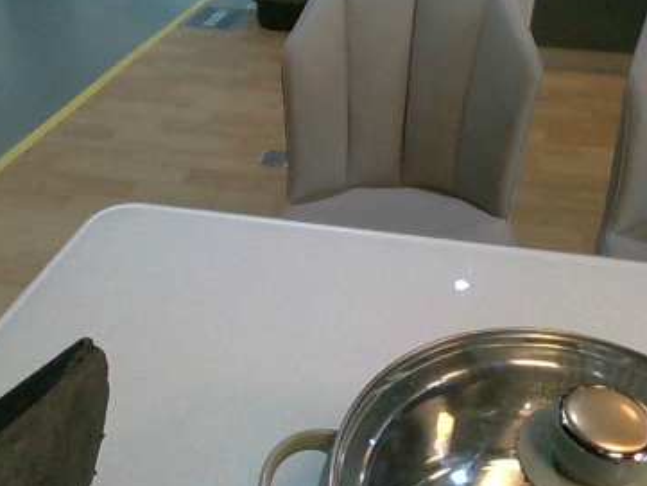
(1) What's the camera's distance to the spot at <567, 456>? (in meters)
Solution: 0.31
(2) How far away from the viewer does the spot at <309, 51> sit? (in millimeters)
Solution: 1333
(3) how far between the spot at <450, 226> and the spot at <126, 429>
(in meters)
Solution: 0.93
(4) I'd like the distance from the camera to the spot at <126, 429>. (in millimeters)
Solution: 573
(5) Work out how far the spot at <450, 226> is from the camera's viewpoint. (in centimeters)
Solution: 139
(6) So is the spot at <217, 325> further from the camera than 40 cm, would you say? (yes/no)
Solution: yes
